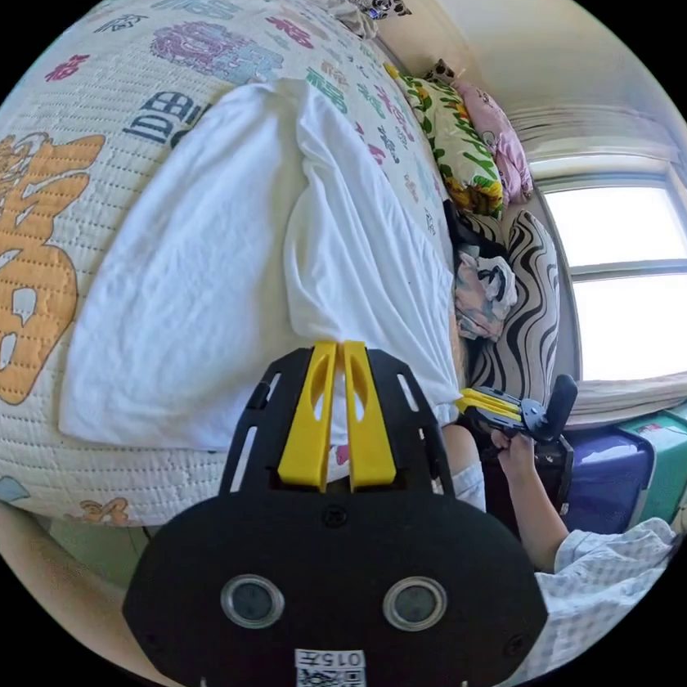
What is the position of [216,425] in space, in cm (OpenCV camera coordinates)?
(-7.9, 5.2, 12.6)

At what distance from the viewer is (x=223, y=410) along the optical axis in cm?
13.1

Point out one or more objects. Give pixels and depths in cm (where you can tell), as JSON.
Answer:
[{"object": "patterned quilt", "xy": [51, 181]}, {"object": "black-and-white striped cushion", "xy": [534, 319], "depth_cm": 59.6}, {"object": "white t-shirt", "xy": [215, 280], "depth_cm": 13.0}]

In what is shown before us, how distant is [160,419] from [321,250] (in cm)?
16.4

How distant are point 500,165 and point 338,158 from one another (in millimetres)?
1251

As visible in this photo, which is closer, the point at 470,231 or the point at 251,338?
the point at 251,338

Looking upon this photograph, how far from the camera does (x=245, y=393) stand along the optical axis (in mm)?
145

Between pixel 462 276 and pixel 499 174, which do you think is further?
pixel 499 174

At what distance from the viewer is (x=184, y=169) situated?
10.2cm

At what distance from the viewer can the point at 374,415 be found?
0.080 m

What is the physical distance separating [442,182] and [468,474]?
1.078 metres

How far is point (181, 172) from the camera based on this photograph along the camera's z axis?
0.331 ft

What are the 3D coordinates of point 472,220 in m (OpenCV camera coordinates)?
(0.646, -0.609, 0.944)

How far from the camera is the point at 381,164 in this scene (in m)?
0.317

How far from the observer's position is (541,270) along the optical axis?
0.658 m

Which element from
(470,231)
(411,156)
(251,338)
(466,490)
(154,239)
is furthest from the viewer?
(470,231)

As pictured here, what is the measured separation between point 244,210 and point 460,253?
0.724m

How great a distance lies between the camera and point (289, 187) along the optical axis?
17.0 centimetres
